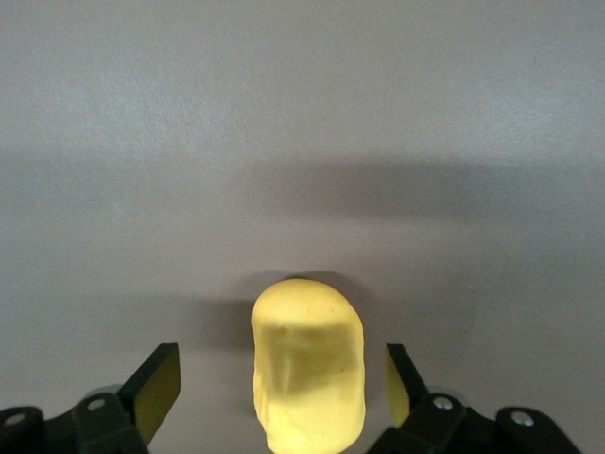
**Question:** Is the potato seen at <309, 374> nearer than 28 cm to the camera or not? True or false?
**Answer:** true

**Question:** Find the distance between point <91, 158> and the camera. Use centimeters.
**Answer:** 17

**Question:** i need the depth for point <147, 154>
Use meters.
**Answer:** 0.17

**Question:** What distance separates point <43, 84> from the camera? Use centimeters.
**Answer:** 17

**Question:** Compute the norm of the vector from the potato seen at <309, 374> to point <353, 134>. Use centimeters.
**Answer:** 11

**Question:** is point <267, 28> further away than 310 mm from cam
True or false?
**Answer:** false

